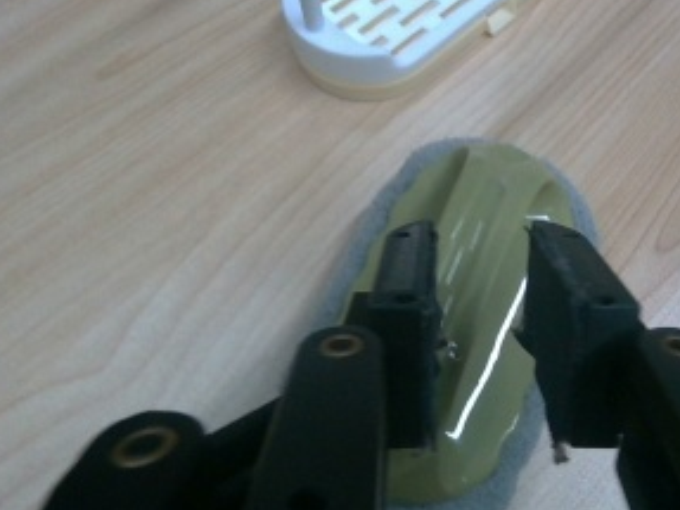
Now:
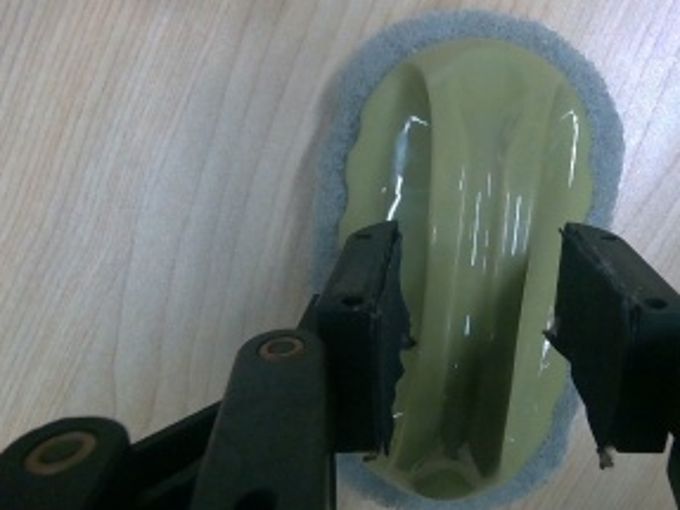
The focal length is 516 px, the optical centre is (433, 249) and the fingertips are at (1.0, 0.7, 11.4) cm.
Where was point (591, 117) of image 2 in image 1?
[575, 215]
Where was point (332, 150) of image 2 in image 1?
[387, 196]
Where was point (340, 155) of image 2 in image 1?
[390, 200]
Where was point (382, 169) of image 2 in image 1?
[416, 211]
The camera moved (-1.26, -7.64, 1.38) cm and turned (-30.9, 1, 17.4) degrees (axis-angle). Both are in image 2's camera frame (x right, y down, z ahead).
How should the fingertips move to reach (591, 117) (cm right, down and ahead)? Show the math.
In image 1: (575, 215)
Lens distortion: small
Without the rotation = (575, 215) rotated by (30.9, -1, -17.4) degrees = (528, -157)
Disparity in y = -157 - 117 = -274 px
Pixels from centre = -157 - 249 = -406 px
Depth = (focal length × move down - pixels from centre × move ahead) / disparity = (516 × (-7.64) - (-406) × 1.38) / (-274) = (-3942.24 - (-560.28)) / (-274) = -3381.96 / (-274) = 12.3 cm
Right of the camera = (x - centre x) × depth / focal length = (591 - 433) × 12.3 / 516 = 3.8 cm
Down from the camera = (y - centre y) × depth / focal length = (117 - 249) × 12.3 / 516 = -3.1 cm
From the fingertips = (right, down, depth) - fingertips = (3.8, -3.1, 12.3) - (1.0, 0.7, 11.4) = (2.8, -3.8, 0.9) cm
Would the fingertips close on that exact spot? no
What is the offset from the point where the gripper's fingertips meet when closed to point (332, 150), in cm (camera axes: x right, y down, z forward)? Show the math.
In image 1: (387, 196)
Lens distortion: small
Without the rotation = (387, 196) rotated by (30.9, -1, -17.4) degrees = (300, -107)
Disparity in y = -107 - 150 = -257 px
Pixels from centre = -107 - 249 = -356 px
Depth = (focal length × move down - pixels from centre × move ahead) / disparity = (516 × (-7.64) - (-356) × 1.38) / (-257) = (-3942.24 - (-491.28)) / (-257) = -3450.96 / (-257) = 13.4 cm
Right of the camera = (x - centre x) × depth / focal length = (332 - 433) × 13.4 / 516 = -2.6 cm
Down from the camera = (y - centre y) × depth / focal length = (150 - 249) × 13.4 / 516 = -2.6 cm
From the fingertips = (right, down, depth) - fingertips = (-2.6, -2.6, 13.4) - (1.0, 0.7, 11.4) = (-3.6, -3.3, 2.0) cm
Would the fingertips close on that exact spot? no
